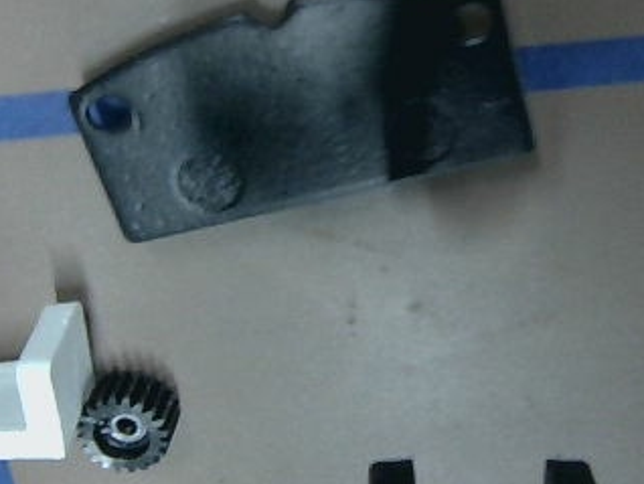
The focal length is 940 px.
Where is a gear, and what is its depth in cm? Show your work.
Pixel: (132, 410)
Edges: (112, 468), (144, 372)
Span in the image = √((144 − 112)² + (468 − 372)²) = 101 px
Actual span ≈ 2.3 cm
Distance = focal length × actual span / span in the image = 940 × 2.3 / 101 = 21.4 cm
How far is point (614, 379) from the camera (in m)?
0.22
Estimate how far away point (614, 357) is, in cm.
21.9
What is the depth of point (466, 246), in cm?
20.9
